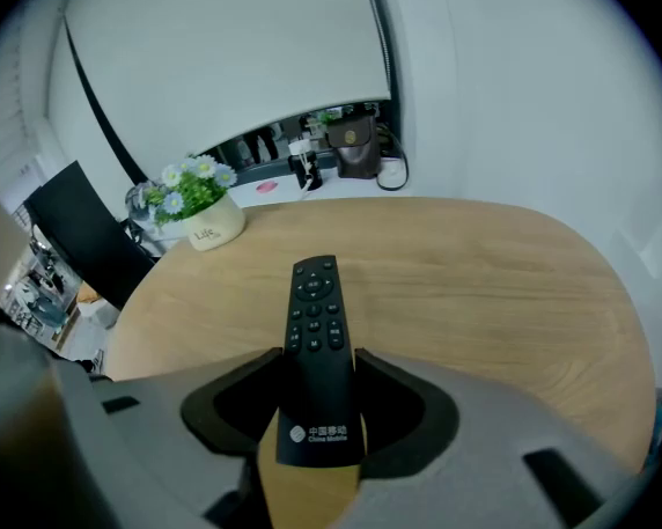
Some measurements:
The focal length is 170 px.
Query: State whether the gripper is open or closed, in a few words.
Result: Closed around a remote.
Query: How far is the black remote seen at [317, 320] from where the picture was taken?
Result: 4.6 inches
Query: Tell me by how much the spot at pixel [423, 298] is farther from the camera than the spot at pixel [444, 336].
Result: 1.2 inches
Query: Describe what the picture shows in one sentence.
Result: A gripper holds a black China Mobile remote control over a light wooden table, with a white pot of flowers, a dark handbag and a mirror or screen beyond it.
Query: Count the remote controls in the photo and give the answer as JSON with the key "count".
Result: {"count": 1}
